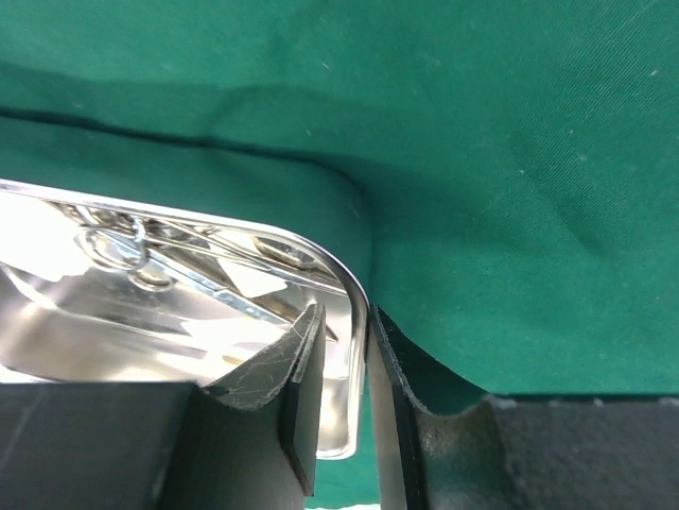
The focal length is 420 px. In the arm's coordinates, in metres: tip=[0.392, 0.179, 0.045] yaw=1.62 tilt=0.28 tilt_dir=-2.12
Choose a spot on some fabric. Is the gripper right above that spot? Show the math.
Fabric: at (501, 135)
Where the gripper would land: (363, 254)
Offset right in the image ~ 0.042 m
Offset up in the image ~ 0.058 m
Image right, in the arm's axes = (cos(yaw), sin(yaw)) = (cos(1.62), sin(1.62)) = (-0.049, 0.999)
Image up, in the arm's axes = (-sin(yaw), cos(yaw)) = (-0.999, -0.049)
Move = offset right * image right + offset up * image up = 0.042 * (-0.049, 0.999) + 0.058 * (-0.999, -0.049) = (-0.060, 0.039) m
New position = tip + move = (0.392, 0.179) + (-0.060, 0.039) = (0.332, 0.218) m
Length of the move = sqrt((-0.060)**2 + 0.039**2) = 0.072 m
Lined up (within 0.02 m)? 0.072 >= 0.02, so no
